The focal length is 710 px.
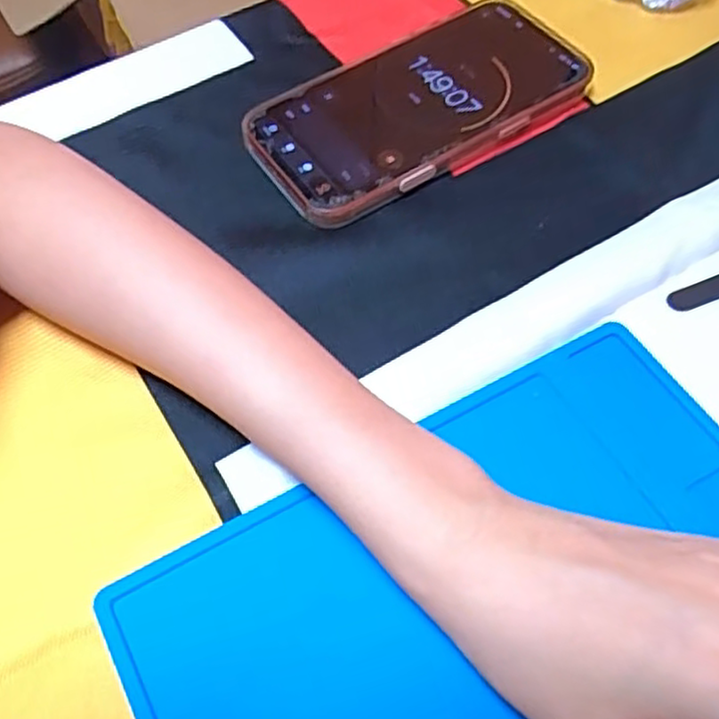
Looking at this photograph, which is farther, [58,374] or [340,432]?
[58,374]

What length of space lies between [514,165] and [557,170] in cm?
2.0

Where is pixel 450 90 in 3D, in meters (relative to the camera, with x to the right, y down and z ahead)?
(0.044, -0.132, 0.355)

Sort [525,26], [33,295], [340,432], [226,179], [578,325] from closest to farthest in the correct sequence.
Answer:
[340,432] < [33,295] < [578,325] < [226,179] < [525,26]

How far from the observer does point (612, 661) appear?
19.2 centimetres

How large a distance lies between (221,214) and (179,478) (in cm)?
12.9

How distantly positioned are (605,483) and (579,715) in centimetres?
9.4

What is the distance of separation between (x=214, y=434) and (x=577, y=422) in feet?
0.456

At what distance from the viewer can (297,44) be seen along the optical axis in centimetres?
39.3

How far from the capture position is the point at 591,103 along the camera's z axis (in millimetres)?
369

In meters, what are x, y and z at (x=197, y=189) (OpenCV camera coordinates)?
(-0.077, -0.080, 0.333)

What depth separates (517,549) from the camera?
0.689 feet

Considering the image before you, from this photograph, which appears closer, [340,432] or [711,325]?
[340,432]

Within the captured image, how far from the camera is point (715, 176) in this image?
344mm

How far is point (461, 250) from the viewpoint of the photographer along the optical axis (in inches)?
12.54

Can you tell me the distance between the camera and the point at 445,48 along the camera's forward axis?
1.213 ft

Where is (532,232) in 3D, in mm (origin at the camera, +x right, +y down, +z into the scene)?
(76, -56, 325)

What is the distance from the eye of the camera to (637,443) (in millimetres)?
275

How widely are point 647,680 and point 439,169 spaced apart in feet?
0.753

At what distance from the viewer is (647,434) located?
0.277 meters

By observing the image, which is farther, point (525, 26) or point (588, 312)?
point (525, 26)

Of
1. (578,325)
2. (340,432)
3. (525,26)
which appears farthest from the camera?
(525,26)

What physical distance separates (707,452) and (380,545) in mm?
135
